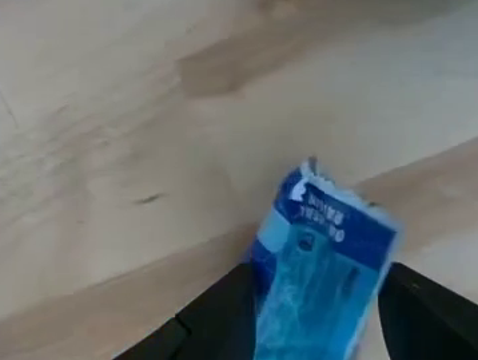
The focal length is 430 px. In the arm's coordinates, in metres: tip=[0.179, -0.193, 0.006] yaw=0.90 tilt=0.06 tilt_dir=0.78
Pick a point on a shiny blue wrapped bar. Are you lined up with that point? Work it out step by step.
Shiny blue wrapped bar: at (314, 293)
Going straight down, the gripper lands at: (314, 273)
Offset right in the picture ≈ -0.002 m
Offset up in the picture ≈ 0.001 m
Picture right, in the arm's axes = (cos(yaw), sin(yaw)) = (cos(0.90), sin(0.90)) = (0.622, 0.783)
Picture up, in the arm's axes = (-sin(yaw), cos(yaw)) = (-0.783, 0.622)
Move = offset right × picture right + offset up × picture up = -0.002 × (0.622, 0.783) + 0.001 × (-0.783, 0.622) = (-0.002, -0.001) m
New position = tip + move = (0.179, -0.193) + (-0.002, -0.001) = (0.177, -0.194) m
Distance to move = √((-0.002)² + (-0.001)²) = 0.002 m
Lined up (within 0.02 m)? 0.002 < 0.02, so yes
